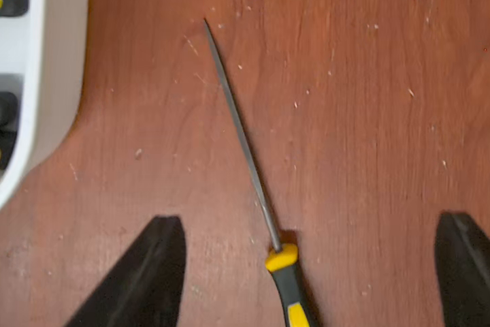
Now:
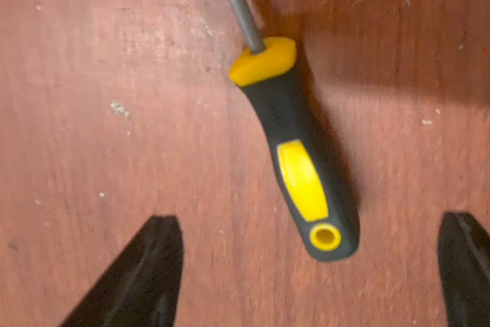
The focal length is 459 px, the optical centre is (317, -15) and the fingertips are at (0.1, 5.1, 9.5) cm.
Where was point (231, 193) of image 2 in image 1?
out of view
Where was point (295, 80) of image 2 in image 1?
[297, 267]
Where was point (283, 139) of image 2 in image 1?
[291, 302]
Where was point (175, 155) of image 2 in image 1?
[224, 321]
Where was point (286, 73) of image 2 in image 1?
[292, 264]
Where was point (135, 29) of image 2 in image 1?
[213, 240]
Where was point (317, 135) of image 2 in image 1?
[307, 301]
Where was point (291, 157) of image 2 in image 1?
[294, 313]
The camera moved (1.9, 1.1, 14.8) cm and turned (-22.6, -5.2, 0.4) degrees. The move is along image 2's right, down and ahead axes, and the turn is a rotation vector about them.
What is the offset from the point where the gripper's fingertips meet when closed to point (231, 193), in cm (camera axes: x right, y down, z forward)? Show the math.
Same point in image 1: out of view, so can't triangulate
Estimated depth ≈ 13.8 cm
Right of the camera ≈ -2.6 cm
Down from the camera ≈ 5.8 cm
Offset = (right, down, depth) - fingertips = (-2.6, 5.8, 13.8) - (0.1, 5.1, 9.5) = (-2.7, 0.7, 4.3) cm
Between the fingers? no
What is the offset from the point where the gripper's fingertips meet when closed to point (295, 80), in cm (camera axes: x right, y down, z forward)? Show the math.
Same point in image 1: (297, 267)
Lens distortion: small
With the camera's turn undone = (297, 267) rotated by (22.6, 5.2, -0.4) degrees = (340, 57)
Parallax in x = 340 - 295 = 45 px
Pixels from centre = 340 - 317 = 23 px
Depth = (focal length * move right - pixels from centre * move ahead) / parallax = (459 * 1.9 - 23 * 14.8) / 45 = (872.1 - 340.4) / 45 = 531.7 / 45 = 11.8 cm
Right of the camera = (x - centre x) * depth / focal length = (295 - 317) * 11.8 / 459 = -0.6 cm
Down from the camera = (y - centre y) * depth / focal length = (80 - (-15)) * 11.8 / 459 = 2.4 cm
Offset = (right, down, depth) - fingertips = (-0.6, 2.4, 11.8) - (0.1, 5.1, 9.5) = (-0.7, -2.7, 2.3) cm
Between the fingers? no
